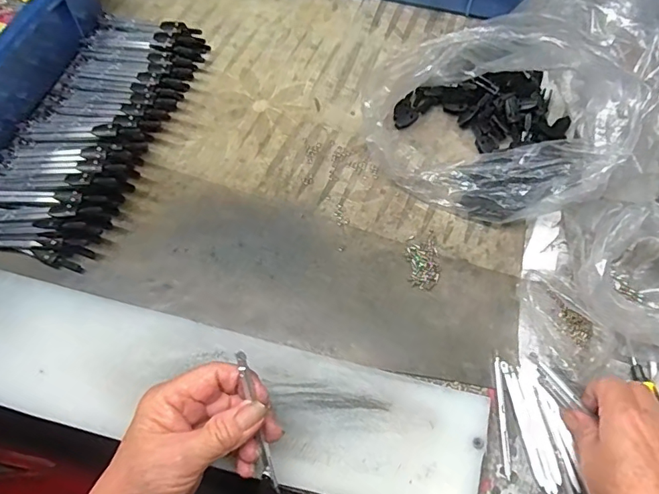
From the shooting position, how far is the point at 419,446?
1.101ft

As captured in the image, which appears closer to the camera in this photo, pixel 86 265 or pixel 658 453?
pixel 658 453

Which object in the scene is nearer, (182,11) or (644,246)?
(644,246)

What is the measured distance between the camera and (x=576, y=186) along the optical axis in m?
0.375

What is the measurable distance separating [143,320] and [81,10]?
12.15 inches

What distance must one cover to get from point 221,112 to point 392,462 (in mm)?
352

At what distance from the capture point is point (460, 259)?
41.4 cm

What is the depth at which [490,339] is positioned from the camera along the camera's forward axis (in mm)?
381

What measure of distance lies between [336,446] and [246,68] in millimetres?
377

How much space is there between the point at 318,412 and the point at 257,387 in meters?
0.076

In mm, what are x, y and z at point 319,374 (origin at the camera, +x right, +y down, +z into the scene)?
(-7, 95, 356)

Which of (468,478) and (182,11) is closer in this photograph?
(468,478)

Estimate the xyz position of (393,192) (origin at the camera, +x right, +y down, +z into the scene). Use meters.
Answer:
(0.061, -0.051, 0.444)

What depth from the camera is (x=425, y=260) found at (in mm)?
411

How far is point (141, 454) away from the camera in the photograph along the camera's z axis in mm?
266

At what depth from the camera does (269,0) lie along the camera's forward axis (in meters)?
0.547

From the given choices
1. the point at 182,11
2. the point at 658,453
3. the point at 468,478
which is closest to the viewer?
the point at 658,453

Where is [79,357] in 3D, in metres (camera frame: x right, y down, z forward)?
(-0.182, 0.082, 0.363)

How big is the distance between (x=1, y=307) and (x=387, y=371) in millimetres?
297

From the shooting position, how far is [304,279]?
404 mm

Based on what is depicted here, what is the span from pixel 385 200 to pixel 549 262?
155 mm

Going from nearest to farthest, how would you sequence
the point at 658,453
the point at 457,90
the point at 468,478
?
the point at 658,453 → the point at 468,478 → the point at 457,90

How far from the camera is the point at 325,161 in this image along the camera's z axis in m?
0.459
